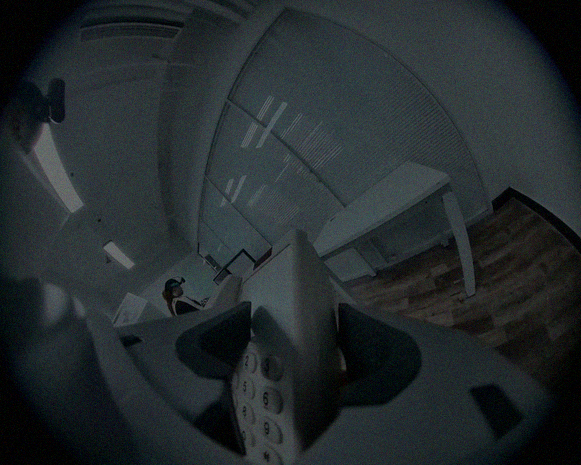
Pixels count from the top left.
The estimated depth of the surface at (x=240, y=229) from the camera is 2.03m.
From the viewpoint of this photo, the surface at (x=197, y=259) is 3.79m away.
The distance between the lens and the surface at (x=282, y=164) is 1.20m.
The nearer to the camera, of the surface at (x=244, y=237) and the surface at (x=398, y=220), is the surface at (x=398, y=220).
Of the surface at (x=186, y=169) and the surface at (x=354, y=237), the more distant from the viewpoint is the surface at (x=186, y=169).
